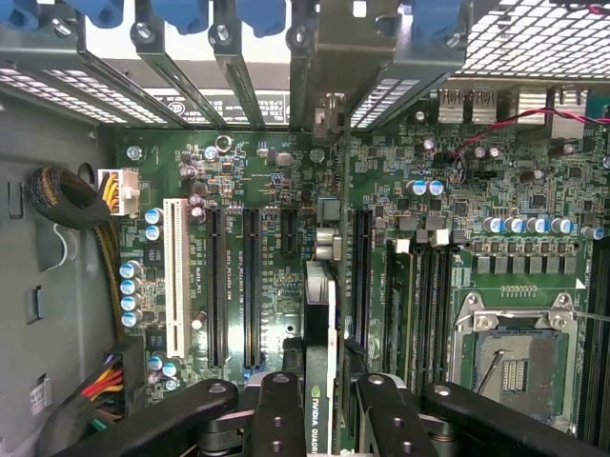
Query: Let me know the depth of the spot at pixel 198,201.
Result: ~20.2 centimetres
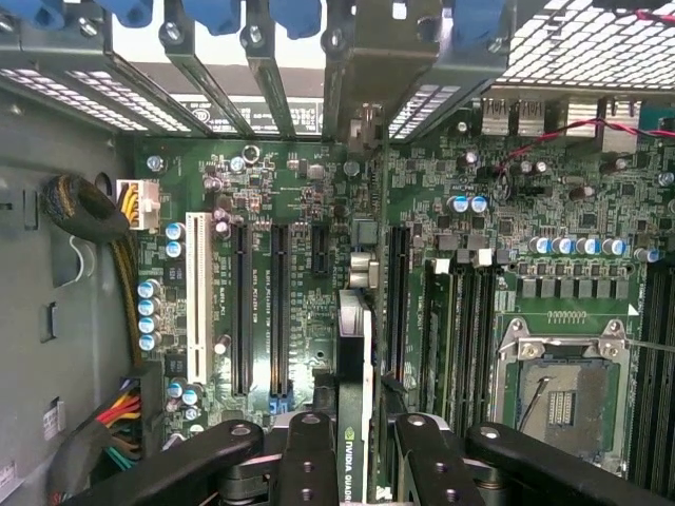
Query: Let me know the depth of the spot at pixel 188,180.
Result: ~21.2 centimetres
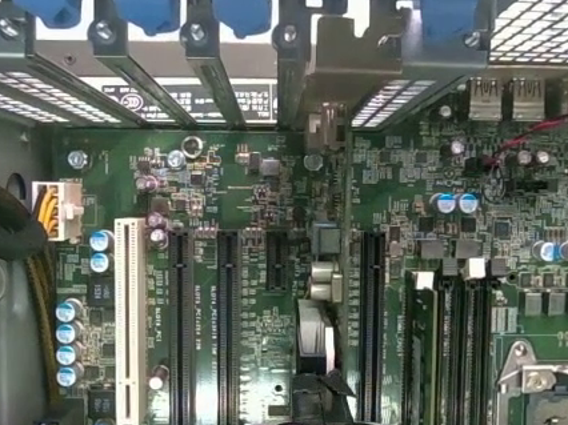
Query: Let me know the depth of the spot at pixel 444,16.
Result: ~10.7 centimetres
